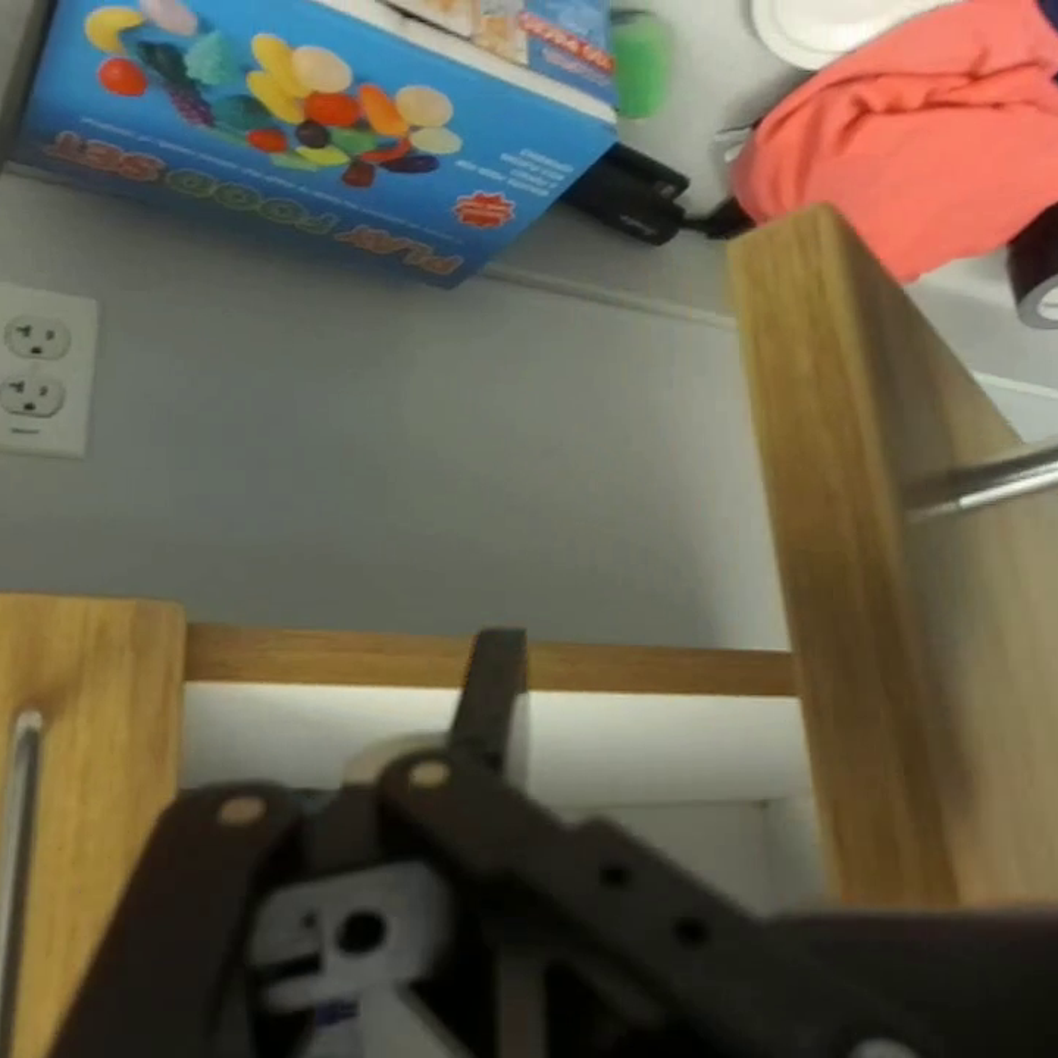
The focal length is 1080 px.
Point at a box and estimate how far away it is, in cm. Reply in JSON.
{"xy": [300, 119], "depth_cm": 56.8}
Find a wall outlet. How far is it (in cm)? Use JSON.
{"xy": [33, 325], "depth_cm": 66.9}
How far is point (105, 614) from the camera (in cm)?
28.7
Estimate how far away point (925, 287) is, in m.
1.097
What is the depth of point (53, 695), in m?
0.274
